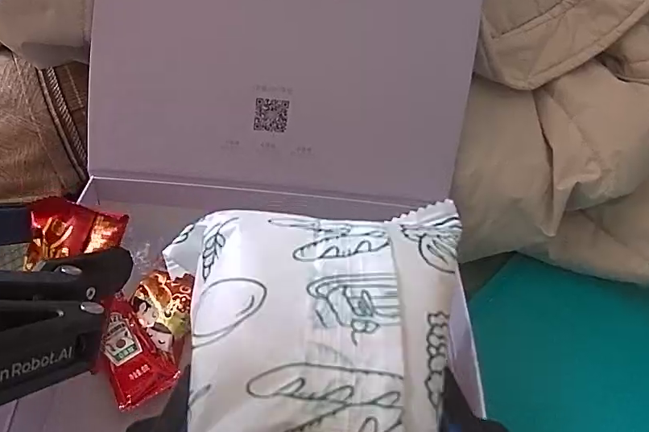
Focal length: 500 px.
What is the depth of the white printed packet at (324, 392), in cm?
10.5
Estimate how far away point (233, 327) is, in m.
0.10
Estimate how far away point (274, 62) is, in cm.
26.2
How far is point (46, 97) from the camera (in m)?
0.31
